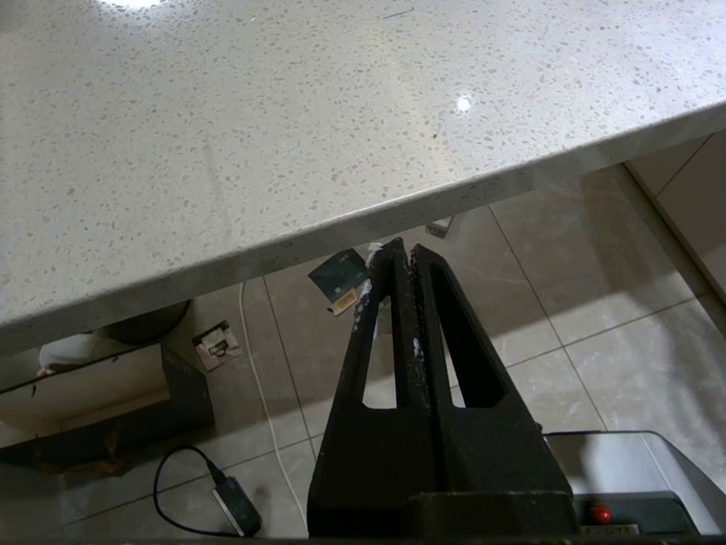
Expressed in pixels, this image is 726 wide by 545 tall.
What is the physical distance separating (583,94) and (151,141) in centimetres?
28.0

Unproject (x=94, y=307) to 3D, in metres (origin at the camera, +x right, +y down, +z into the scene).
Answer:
(-0.151, 0.020, 0.275)

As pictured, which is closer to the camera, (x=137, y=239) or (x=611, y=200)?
(x=137, y=239)

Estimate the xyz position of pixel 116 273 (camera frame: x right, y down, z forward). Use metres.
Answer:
(-0.137, 0.000, 0.273)

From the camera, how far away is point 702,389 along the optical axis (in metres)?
1.091

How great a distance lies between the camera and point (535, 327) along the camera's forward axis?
3.762 ft

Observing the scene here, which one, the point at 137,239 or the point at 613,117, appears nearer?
the point at 137,239

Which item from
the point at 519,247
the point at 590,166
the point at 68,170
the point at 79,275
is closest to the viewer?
the point at 79,275

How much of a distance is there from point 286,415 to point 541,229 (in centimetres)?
76.2

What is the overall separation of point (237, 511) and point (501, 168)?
0.927 meters

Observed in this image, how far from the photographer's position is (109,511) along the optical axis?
998 mm

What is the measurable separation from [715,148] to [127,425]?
4.120ft

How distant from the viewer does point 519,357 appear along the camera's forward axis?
111.8 centimetres

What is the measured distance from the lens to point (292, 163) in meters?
0.302

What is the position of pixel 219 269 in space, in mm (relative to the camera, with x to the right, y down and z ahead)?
(-83, -2, 286)

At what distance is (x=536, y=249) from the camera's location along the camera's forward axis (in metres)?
1.223

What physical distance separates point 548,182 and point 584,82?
70mm

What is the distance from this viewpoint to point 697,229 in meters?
1.097

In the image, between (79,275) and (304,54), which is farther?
(304,54)

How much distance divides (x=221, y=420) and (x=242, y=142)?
900 millimetres

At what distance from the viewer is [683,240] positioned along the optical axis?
116.2cm

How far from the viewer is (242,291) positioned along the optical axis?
119.2 cm

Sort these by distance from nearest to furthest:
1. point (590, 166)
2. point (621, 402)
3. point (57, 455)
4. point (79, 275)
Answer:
point (79, 275), point (590, 166), point (57, 455), point (621, 402)
